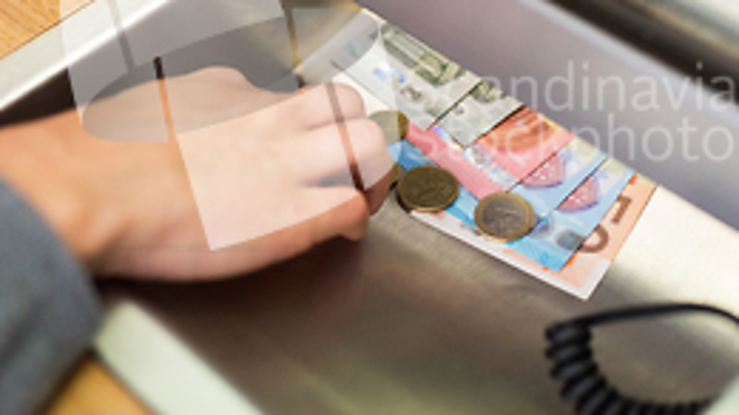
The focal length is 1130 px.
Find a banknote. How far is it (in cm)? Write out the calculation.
Position in the image: (584, 254)
Endpoints: (416, 217), (643, 223)
Apparent size = √((643 − 416)² + (223 − 217)²) = 227 px
True size ≈ 9.2 cm
Depth = focal length × true size / apparent size = 1130 × 9.2 / 227 = 45.8 cm
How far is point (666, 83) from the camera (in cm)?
40.2
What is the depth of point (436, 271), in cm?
45.3
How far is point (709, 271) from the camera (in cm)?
43.1
